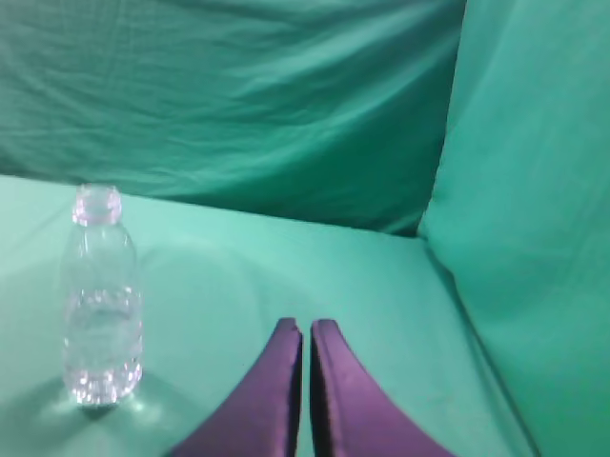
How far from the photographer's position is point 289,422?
75 mm

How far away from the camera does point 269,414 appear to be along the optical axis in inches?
2.92

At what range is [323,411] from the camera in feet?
0.28

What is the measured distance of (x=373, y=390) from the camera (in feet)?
0.27

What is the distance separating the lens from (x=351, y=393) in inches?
3.18

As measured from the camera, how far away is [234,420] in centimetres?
7.3

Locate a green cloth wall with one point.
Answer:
(534,190)

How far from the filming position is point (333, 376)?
0.09 metres
